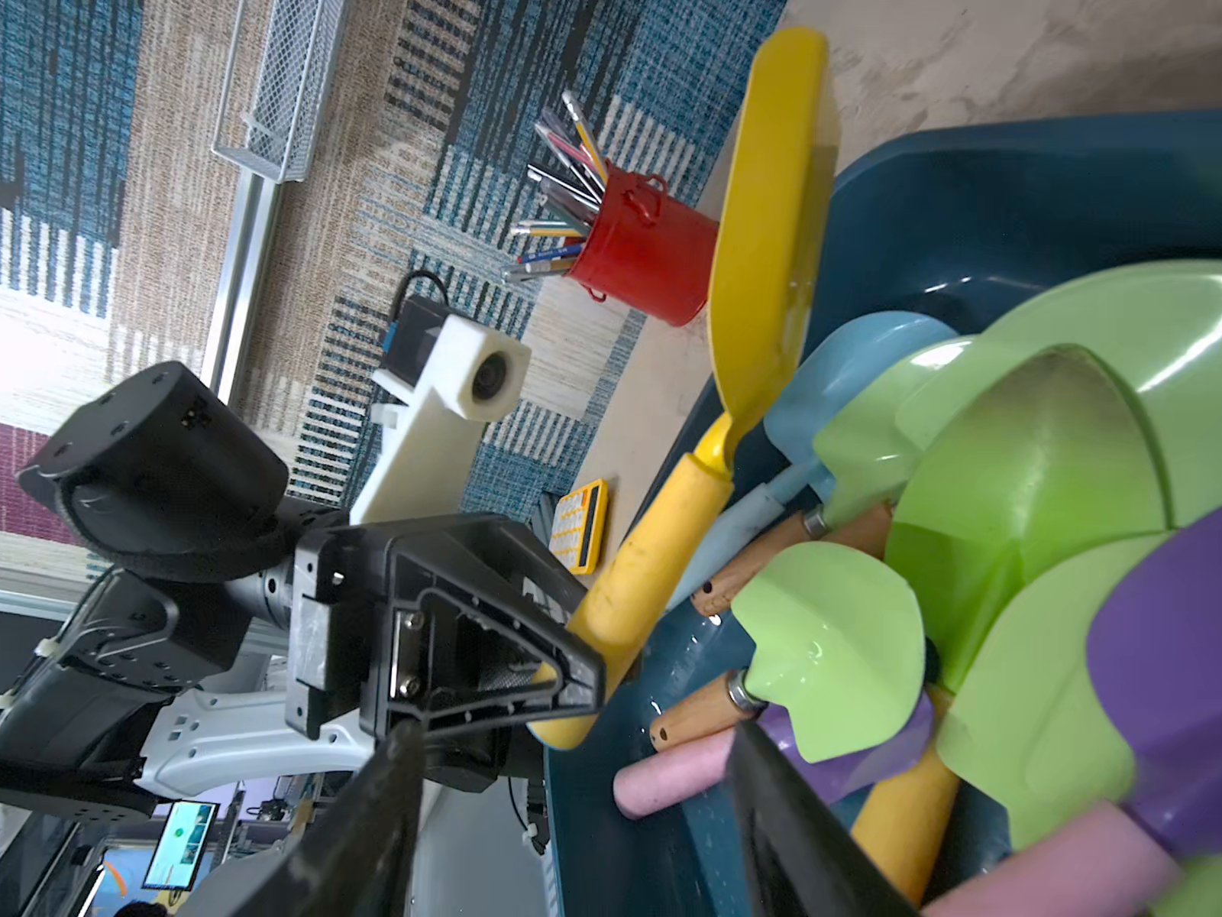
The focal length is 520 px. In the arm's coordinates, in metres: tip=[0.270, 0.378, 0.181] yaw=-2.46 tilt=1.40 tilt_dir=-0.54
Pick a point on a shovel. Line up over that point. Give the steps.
Shovel: pixel (766, 238)
Going straight down, the gripper lands at: (1063, 820)
Error right in the image ≈ 0.058 m, after correcting for the viewing angle (in raw pixels, the point is left of the landing spot)
Error up in the image ≈ 0.100 m
Image right, in the arm's axes = (cos(yaw), sin(yaw)) = (cos(-2.46), sin(-2.46)) = (-0.777, -0.630)
Image up, in the arm's axes = (-sin(yaw), cos(yaw)) = (0.630, -0.777)
Move = error right * image right + error up * image up = 0.058 * (-0.777, -0.630) + 0.100 * (0.630, -0.777) = (0.018, -0.114) m
Target = tip + move = (0.270, 0.378) + (0.018, -0.114) = (0.288, 0.264) m
Distance to move = sqrt(0.018^2 + (-0.114)^2) = 0.115 m
Lined up before the move (within 0.02 m)? 0.115 >= 0.02, so no
